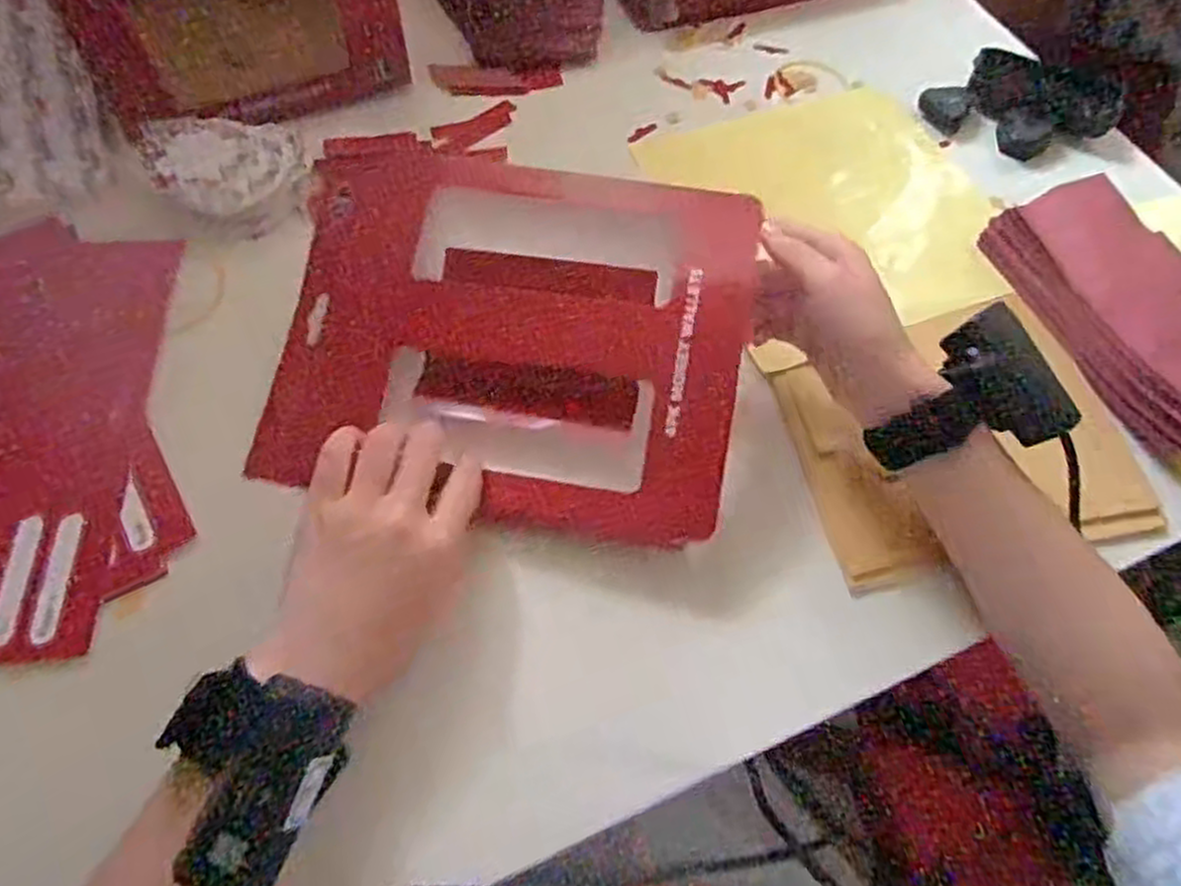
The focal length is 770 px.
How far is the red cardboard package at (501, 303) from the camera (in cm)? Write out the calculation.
Edge pixels: (297, 303), (740, 375)
Physical size ≈ 25.1 cm
Size in pixels = √((740 - 297)² + (375 - 303)²) = 449 px
Depth = focal length × physical size / size in pixels = 770 × 25.1 / 449 = 43.0 cm
